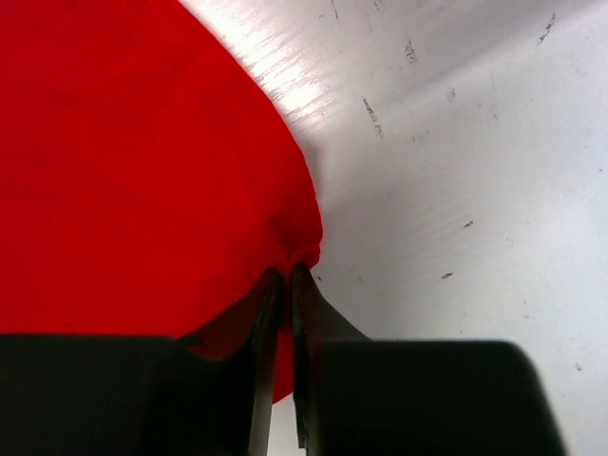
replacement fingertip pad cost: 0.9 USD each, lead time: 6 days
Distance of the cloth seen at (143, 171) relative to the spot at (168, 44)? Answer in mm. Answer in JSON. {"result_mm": 45}
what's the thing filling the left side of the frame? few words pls a piece of red cloth
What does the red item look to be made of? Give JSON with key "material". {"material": "fabric"}
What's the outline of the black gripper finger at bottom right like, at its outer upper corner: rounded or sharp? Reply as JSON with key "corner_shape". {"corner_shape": "rounded"}
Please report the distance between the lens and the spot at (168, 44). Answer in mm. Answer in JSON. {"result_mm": 124}
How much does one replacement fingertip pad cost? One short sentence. One replacement fingertip pad costs 0.9 USD.
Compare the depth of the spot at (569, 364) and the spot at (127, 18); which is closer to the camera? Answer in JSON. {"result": "spot at (127, 18)"}
